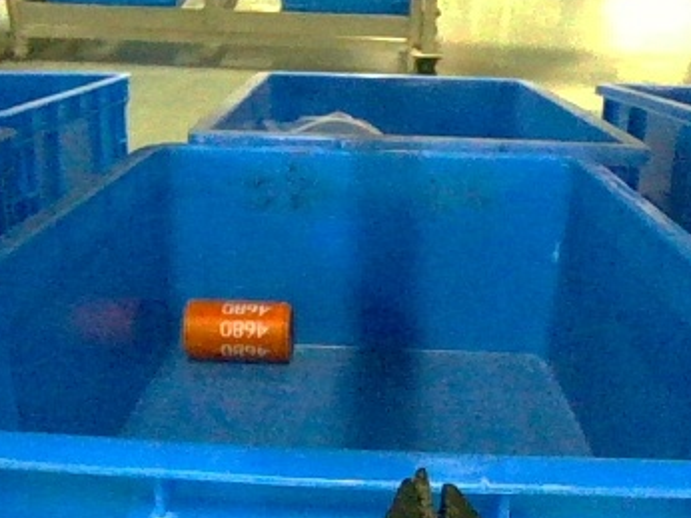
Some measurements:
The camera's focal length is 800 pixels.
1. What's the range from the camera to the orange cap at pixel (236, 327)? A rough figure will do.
about 59 cm
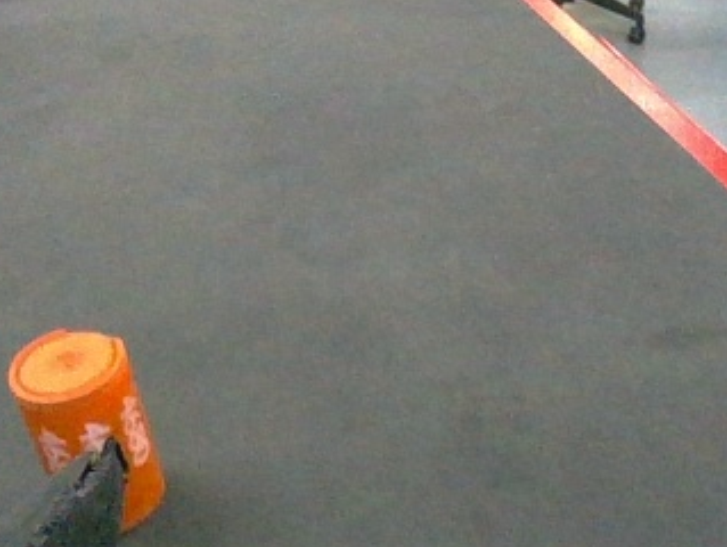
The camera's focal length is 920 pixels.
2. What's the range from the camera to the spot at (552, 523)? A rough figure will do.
about 39 cm
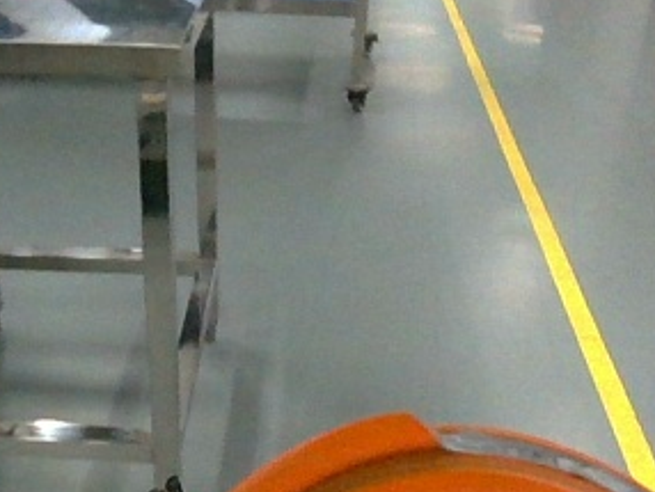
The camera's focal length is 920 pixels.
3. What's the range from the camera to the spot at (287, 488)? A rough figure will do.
about 7 cm
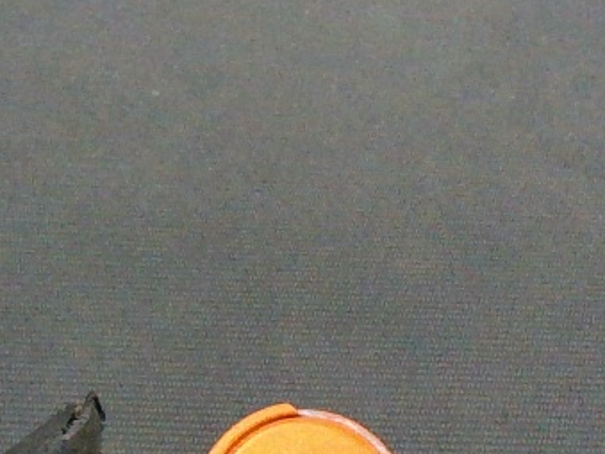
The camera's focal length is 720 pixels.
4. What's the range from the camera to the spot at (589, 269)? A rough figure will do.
about 28 cm
